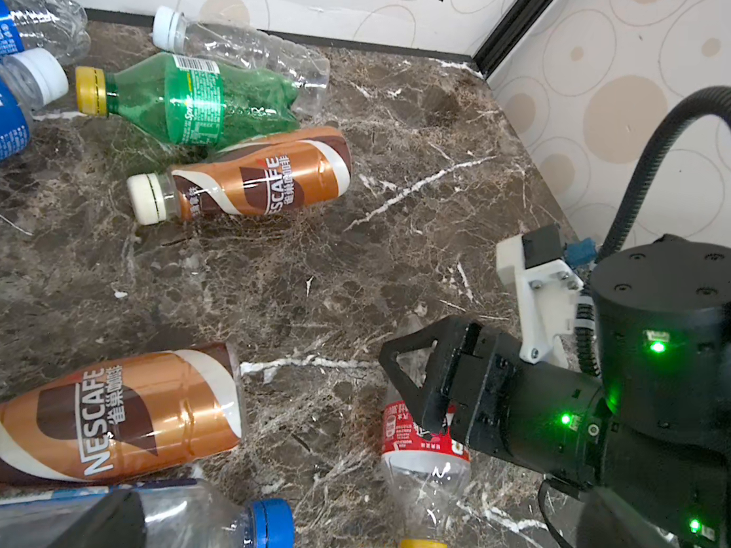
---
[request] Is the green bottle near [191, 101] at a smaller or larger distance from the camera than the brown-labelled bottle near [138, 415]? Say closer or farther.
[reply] farther
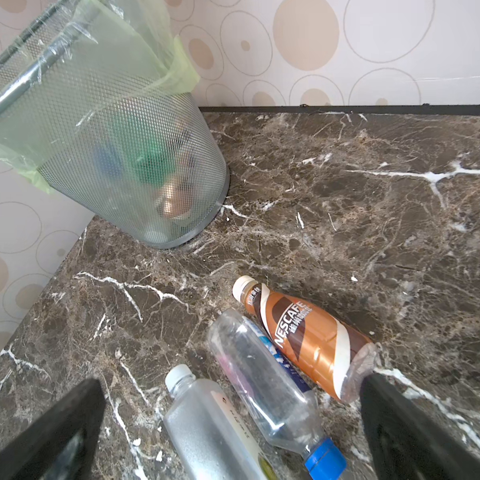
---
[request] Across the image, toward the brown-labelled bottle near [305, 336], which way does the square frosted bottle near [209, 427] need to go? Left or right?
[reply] right
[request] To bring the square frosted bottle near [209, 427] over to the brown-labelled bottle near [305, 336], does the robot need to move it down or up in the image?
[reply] up
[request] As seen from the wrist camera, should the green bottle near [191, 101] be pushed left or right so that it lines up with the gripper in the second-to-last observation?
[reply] right
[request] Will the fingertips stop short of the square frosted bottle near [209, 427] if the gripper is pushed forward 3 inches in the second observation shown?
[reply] yes
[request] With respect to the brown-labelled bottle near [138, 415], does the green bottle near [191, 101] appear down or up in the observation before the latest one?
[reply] up
